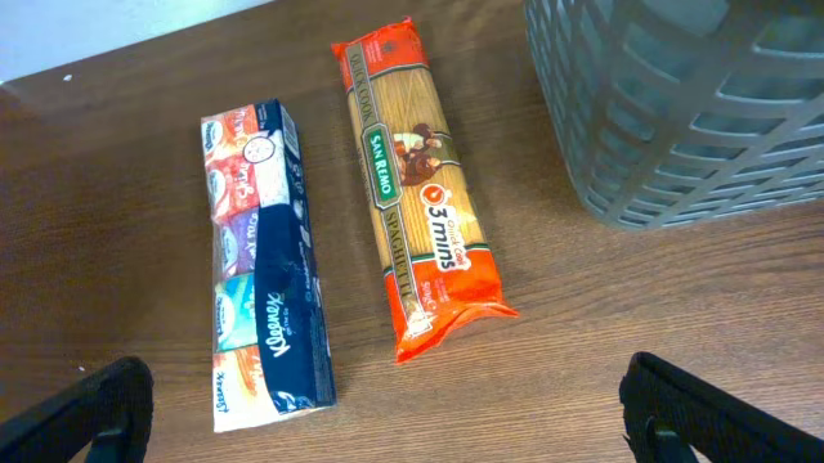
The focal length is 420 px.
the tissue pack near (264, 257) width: 8 centimeters
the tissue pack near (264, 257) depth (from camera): 31 centimeters
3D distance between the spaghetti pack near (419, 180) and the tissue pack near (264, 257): 13 centimeters
